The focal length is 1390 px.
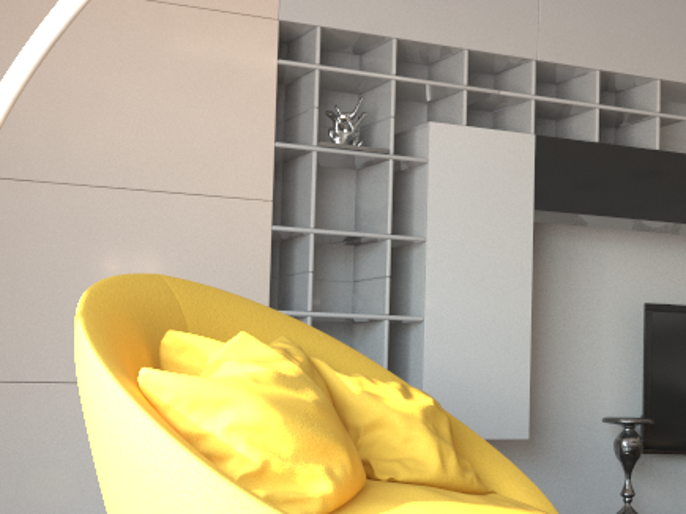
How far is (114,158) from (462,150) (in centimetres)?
139

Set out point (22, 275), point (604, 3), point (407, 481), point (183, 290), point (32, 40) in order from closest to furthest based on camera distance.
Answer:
point (32, 40) < point (407, 481) < point (183, 290) < point (22, 275) < point (604, 3)

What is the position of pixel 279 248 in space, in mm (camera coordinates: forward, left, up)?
(5745, 246, 34)

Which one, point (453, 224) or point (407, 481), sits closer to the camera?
point (407, 481)

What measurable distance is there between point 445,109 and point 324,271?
852 mm

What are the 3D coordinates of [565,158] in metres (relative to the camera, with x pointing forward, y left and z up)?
(5.87, -0.95, 0.42)

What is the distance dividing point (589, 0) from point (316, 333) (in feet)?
8.07

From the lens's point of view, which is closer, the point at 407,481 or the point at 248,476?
the point at 248,476

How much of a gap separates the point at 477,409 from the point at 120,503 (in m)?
2.74

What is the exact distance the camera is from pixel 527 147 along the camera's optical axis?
228 inches

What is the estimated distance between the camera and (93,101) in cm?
516

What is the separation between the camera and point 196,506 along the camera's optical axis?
2886mm

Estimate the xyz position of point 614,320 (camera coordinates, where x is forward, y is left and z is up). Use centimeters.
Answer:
(635, -125, -30)

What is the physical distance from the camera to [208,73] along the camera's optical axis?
532cm

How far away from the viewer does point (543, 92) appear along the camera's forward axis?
6265 millimetres

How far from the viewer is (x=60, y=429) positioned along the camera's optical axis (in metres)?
5.04

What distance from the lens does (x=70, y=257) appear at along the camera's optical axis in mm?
5090

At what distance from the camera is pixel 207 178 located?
529 centimetres

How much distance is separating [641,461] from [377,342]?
5.21ft

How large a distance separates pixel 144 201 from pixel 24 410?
2.77 ft

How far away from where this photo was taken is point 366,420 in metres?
3.77

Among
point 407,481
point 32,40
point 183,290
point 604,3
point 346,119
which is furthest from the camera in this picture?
point 604,3

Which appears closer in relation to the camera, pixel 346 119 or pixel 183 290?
pixel 183 290
